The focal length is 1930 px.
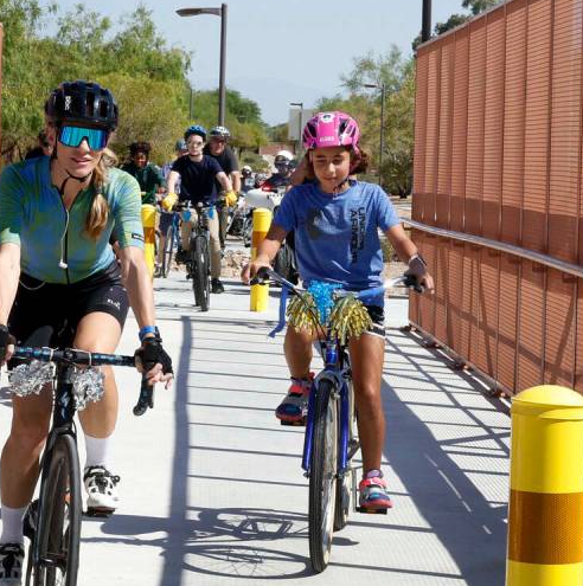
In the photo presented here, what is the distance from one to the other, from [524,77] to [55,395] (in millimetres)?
7720

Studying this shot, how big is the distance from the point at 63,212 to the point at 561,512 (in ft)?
8.89

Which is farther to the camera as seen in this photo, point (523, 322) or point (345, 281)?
point (523, 322)

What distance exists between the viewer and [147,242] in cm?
2457

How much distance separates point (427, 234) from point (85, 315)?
11.8 meters

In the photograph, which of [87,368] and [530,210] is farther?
[530,210]

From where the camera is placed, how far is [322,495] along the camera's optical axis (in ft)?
25.1

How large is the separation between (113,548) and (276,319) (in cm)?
1250

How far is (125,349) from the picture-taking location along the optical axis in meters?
16.6

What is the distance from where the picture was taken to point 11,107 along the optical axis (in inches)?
2782

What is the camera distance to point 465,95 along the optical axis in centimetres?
1619

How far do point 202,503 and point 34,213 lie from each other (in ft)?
9.57

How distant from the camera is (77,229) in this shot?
6.73 metres

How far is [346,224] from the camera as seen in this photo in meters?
8.35

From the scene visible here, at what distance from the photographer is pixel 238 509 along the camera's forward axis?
30.1 feet

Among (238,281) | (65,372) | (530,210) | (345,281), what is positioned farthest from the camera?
(238,281)

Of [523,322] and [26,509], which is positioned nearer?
[26,509]

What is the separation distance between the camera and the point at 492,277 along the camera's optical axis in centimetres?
1439

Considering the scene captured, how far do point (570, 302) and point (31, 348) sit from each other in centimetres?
599

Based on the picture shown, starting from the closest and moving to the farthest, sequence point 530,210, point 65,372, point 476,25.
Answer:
point 65,372 < point 530,210 < point 476,25

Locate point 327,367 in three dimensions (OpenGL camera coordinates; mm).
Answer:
(151, -312, -8074)

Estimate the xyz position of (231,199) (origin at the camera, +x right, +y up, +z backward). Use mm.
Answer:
(-680, 1062, -21934)

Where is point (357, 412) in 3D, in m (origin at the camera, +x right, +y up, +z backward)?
(0.29, -0.52, -8.44)
